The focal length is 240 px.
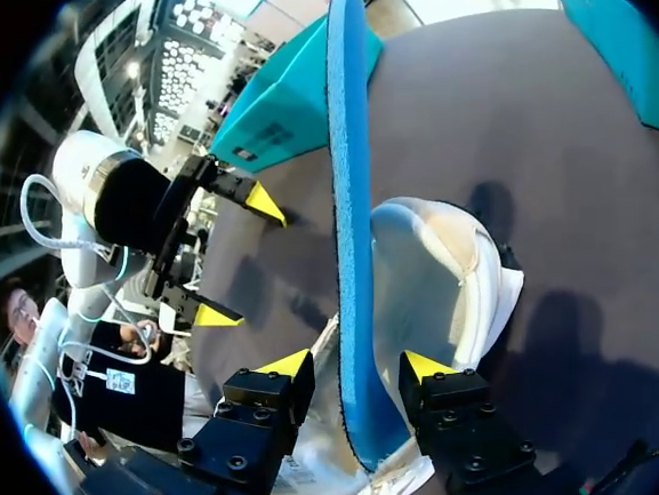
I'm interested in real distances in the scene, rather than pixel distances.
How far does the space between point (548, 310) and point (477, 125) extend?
195 mm

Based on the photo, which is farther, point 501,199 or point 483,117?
point 483,117

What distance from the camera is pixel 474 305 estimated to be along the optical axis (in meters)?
0.083

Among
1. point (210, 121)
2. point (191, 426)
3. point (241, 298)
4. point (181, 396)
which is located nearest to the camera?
point (241, 298)

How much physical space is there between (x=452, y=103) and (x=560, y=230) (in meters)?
0.194

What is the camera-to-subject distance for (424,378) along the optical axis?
75 mm

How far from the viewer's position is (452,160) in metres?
0.209

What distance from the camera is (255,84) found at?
0.563 metres

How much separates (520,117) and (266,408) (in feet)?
0.985

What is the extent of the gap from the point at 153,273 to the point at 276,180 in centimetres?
35.0

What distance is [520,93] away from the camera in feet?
0.528

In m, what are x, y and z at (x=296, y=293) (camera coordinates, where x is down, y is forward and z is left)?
(0.062, 0.324, 0.046)

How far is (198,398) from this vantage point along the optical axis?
728 mm

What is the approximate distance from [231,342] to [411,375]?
0.458 m

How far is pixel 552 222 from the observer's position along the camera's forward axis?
0.417 feet

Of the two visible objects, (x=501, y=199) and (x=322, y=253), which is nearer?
(x=501, y=199)

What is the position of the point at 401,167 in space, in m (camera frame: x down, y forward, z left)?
(-0.092, 0.254, -0.079)

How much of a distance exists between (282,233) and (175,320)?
2.065m

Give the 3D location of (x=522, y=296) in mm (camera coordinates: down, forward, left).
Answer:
(35, 134, -142)

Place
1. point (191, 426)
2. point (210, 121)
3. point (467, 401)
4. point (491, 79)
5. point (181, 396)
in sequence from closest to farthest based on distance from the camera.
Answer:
point (467, 401), point (491, 79), point (191, 426), point (181, 396), point (210, 121)

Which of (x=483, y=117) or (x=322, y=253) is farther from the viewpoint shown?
(x=322, y=253)

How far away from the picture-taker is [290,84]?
0.264 meters

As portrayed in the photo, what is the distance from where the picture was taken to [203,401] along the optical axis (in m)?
0.734
